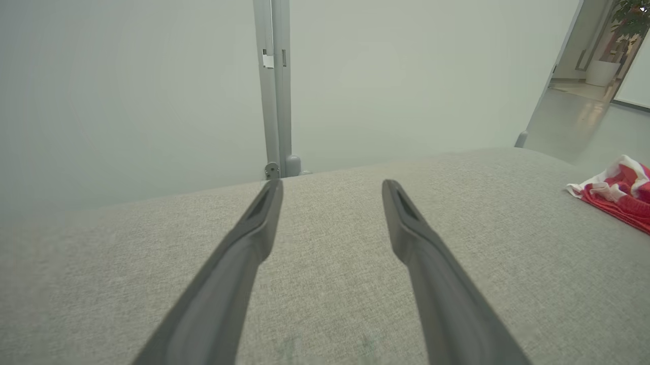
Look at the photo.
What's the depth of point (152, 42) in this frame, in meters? ~0.432 meters
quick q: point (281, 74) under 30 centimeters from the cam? no
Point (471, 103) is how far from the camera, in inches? ~31.3 inches
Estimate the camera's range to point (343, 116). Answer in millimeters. ~663 millimeters
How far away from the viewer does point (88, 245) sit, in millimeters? ~214 millimeters
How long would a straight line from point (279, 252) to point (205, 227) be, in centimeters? ~8.3 centimeters
